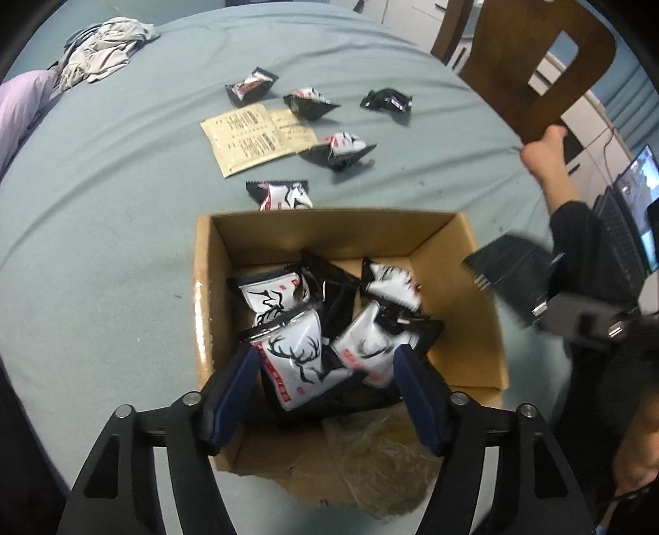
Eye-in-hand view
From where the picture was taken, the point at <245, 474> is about 8.7 cm away.
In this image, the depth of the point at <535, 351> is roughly 21.8 cm.
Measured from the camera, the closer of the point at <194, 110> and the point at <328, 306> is the point at <328, 306>.
